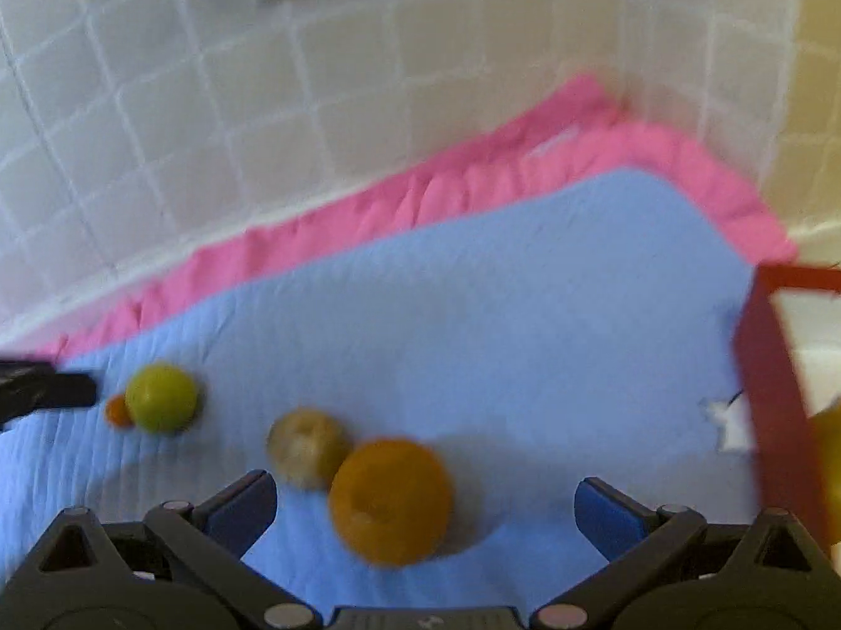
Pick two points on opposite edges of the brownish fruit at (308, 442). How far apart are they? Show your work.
True size ≈ 3.9 cm
Edge pixels: (286, 481), (326, 413)
Size in pixels = √((326 − 286)² + (481 − 413)²) = 79 px
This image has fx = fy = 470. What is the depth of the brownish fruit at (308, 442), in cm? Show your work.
Distance = focal length × true size / size in pixels = 470 × 3.9 / 79 = 23.2 cm
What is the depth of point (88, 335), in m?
0.35
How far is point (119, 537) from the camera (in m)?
0.07
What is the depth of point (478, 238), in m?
0.35
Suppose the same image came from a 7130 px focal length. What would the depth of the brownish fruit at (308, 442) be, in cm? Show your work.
Distance = focal length × true size / size in pixels = 7130 × 3.9 / 79 = 352.0 cm
